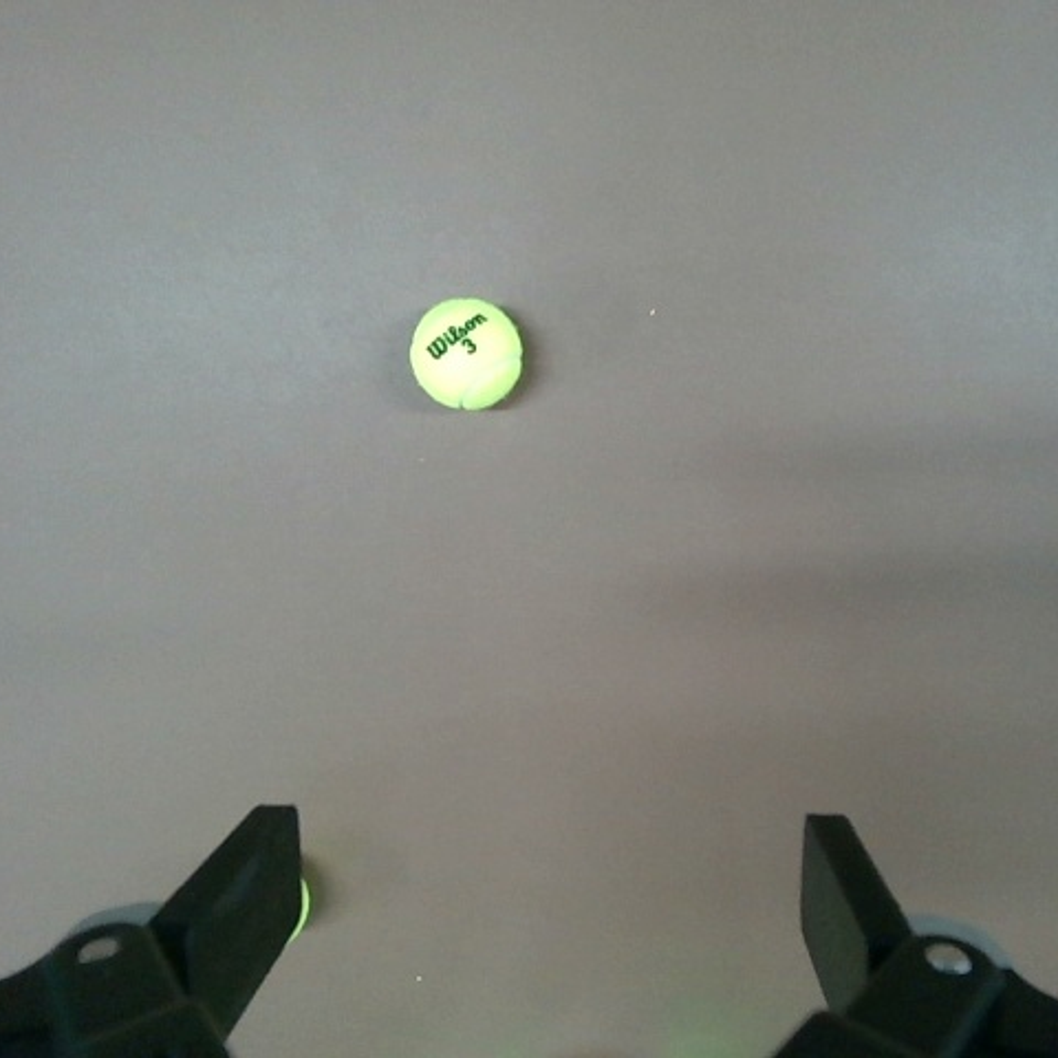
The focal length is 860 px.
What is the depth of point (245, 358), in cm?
56.7
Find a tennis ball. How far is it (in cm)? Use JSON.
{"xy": [463, 353], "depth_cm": 50.7}
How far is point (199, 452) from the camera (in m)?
0.578
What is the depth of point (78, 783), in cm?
62.3
